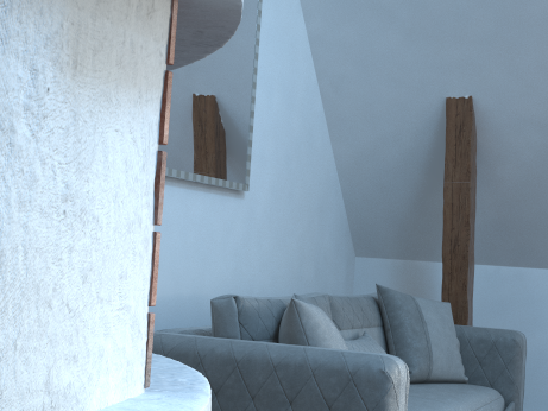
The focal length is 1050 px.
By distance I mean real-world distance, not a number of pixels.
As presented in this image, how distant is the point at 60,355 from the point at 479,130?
4.62m

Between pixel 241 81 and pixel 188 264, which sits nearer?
pixel 188 264

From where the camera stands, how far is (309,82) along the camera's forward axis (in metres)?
5.98

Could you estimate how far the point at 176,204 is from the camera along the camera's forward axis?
4.66 meters

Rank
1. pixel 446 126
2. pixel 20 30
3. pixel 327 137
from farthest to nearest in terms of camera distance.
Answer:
1. pixel 327 137
2. pixel 446 126
3. pixel 20 30

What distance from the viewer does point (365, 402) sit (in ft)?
11.0

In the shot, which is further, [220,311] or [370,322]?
[370,322]

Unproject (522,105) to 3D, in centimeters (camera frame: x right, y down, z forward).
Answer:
(135, -55, 567)

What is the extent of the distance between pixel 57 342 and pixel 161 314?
3.07 meters

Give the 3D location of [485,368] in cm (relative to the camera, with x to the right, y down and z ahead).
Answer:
(109, 84, 537)

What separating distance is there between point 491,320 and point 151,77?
4.92 meters

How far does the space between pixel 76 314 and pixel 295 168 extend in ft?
14.1

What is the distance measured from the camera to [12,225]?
1402mm

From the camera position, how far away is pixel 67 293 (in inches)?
61.1

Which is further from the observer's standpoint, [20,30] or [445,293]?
[445,293]

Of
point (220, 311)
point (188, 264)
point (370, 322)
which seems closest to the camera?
point (220, 311)

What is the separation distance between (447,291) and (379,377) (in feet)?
8.63

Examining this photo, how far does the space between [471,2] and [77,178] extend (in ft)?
13.8

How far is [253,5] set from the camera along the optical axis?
17.0 ft

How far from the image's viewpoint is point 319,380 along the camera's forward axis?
3435 millimetres

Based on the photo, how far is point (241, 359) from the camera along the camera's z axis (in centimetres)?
356

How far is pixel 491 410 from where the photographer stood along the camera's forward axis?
16.3 feet

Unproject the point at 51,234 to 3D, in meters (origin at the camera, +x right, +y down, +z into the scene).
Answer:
(-0.31, 0.04, 1.50)
